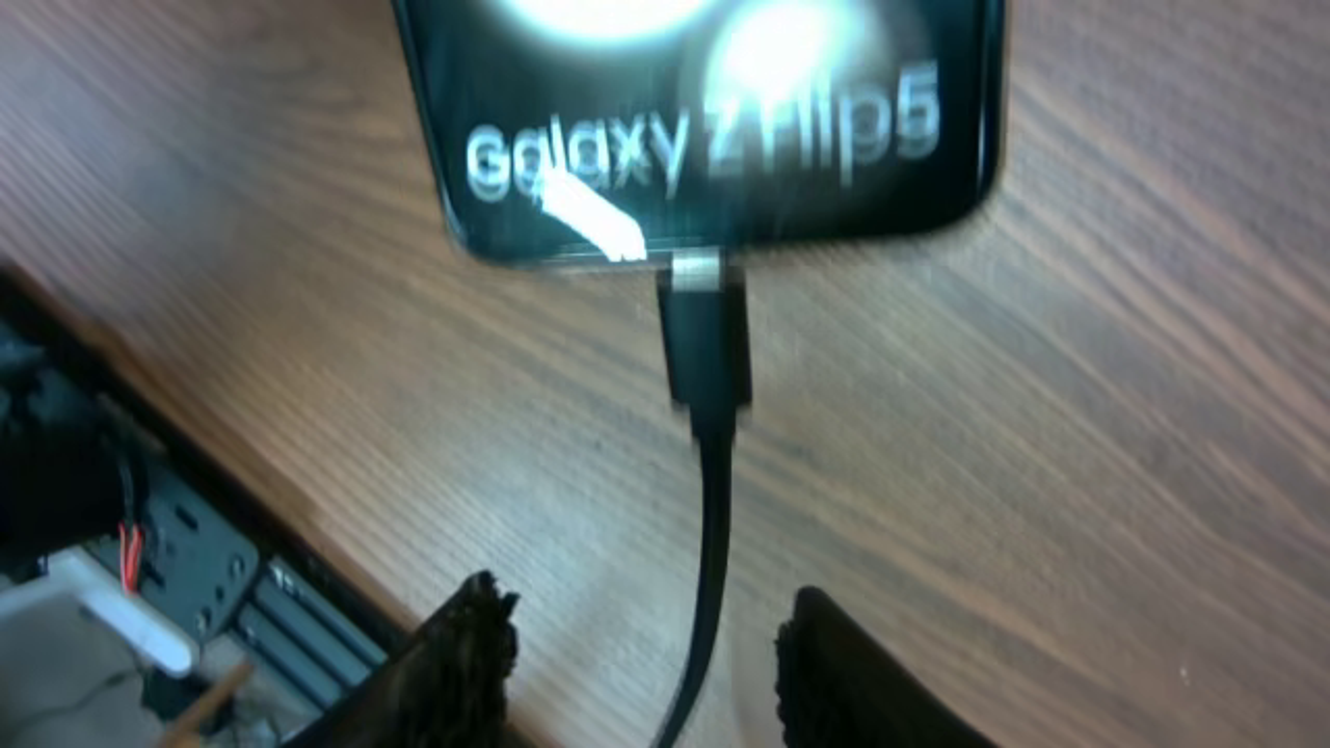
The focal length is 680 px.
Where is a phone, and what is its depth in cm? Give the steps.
Location: (653, 127)
Edge pixels: (424, 131), (1000, 131)
Apparent span = 1000 - 424 = 576 px
True span ≈ 6.7 cm
Distance from the camera = focal length × true span / apparent span = 680 × 6.7 / 576 = 7.9 cm
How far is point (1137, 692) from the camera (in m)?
0.27
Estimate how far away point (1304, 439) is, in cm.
24.1
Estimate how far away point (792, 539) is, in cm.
29.0
